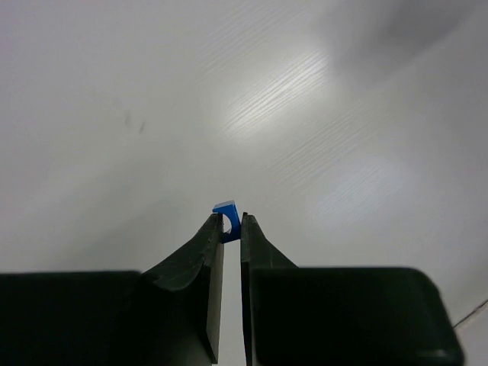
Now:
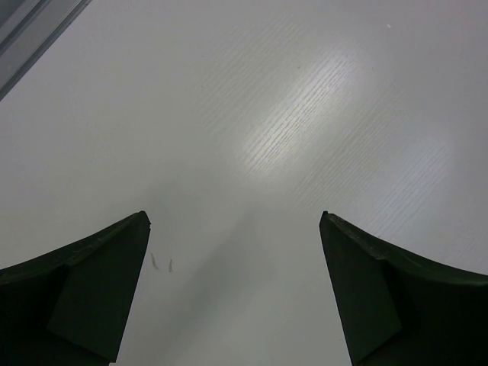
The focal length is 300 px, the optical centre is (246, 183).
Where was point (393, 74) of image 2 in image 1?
[373, 16]
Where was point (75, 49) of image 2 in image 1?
out of view
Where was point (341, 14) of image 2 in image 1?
out of view
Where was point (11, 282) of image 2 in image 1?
on the gripper
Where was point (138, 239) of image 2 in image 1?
on the gripper
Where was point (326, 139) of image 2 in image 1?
[303, 57]
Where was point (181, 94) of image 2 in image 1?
out of view
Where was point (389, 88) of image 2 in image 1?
[366, 27]
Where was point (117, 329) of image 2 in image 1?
on the gripper
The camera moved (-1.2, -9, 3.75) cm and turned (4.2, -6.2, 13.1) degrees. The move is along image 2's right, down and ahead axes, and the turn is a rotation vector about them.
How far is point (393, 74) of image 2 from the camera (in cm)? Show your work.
In image 1: (373, 16)
Lens distortion: small
Corrected for the turn = (373, 16) rotated by (-4.2, 6.2, -13.1) degrees = (367, 9)
Shift in y = 9 - 74 = -65 px
Pixels from centre = 9 - 183 = -174 px
Depth = (focal length · move down - pixels from centre · move ahead) / shift = (300 · (-9) - (-174) · 3.75) / (-65) = (-2700 - (-652.5)) / (-65) = -2047.5 / (-65) = 31.5 cm
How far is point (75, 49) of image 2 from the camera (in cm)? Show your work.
In image 1: out of view, so can't triangulate
Depth by eye ≈ 28.7 cm
